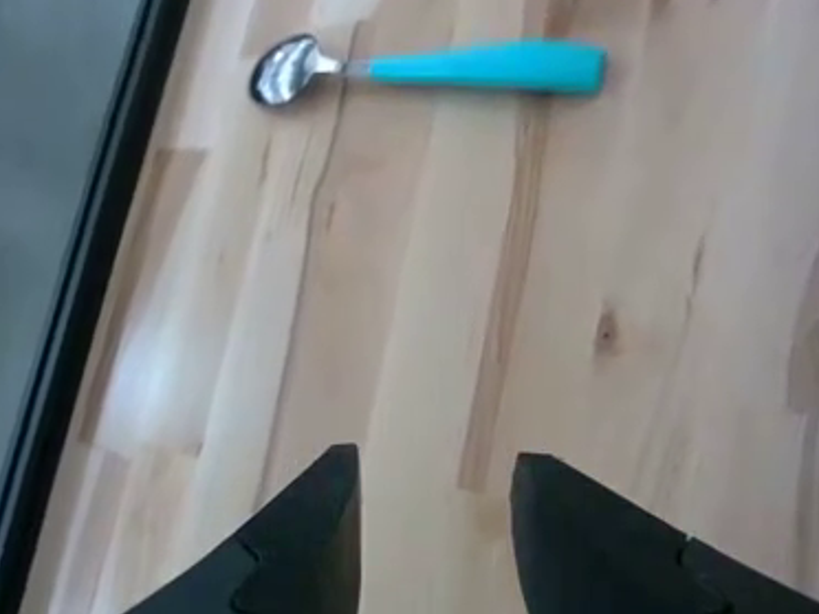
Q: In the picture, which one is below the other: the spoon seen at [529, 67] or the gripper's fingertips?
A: In the picture, the gripper's fingertips are below the spoon seen at [529, 67].
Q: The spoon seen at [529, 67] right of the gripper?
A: Yep.
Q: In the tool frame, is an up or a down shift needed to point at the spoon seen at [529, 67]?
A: Shift up.
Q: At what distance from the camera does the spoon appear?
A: 30cm or so.
